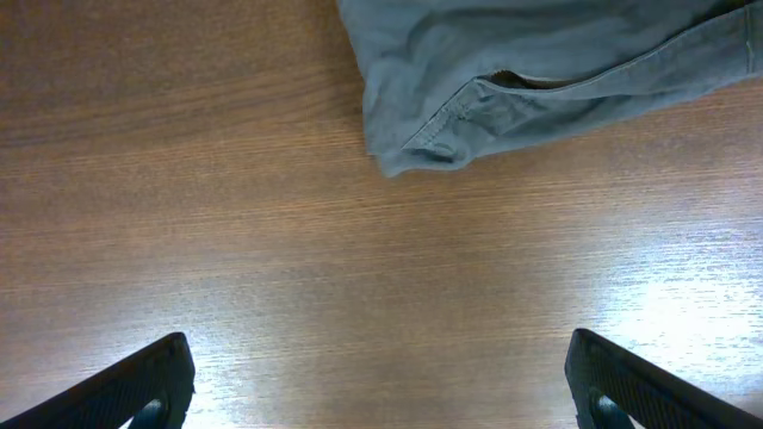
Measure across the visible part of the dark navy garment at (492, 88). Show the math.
Actual size ≈ 19.5 cm
Edge pixels: (366, 88), (714, 88)
Apparent size = 714 - 366 = 348 px
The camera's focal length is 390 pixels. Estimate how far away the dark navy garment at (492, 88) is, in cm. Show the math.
Distance = focal length · actual size / apparent size = 390 · 19.5 / 348 = 21.9 cm
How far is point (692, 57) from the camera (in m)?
0.195
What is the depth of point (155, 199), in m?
0.279
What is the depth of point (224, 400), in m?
0.298
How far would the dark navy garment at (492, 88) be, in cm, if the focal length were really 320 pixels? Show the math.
Distance = focal length · actual size / apparent size = 320 · 19.5 / 348 = 17.9 cm
